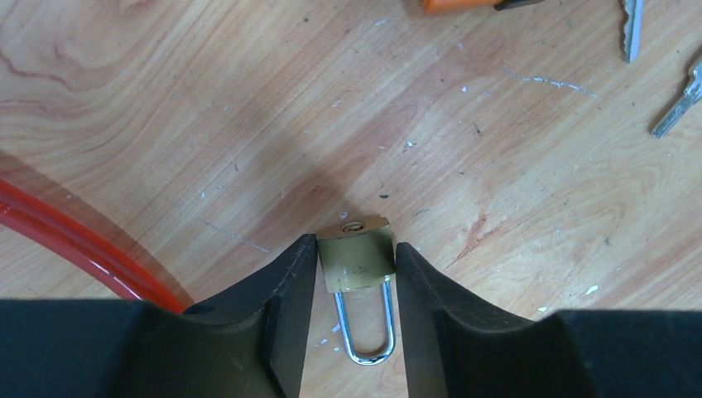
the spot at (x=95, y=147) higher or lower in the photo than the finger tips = Higher
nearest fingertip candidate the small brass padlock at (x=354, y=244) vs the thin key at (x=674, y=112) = The small brass padlock
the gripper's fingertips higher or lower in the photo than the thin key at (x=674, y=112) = Lower
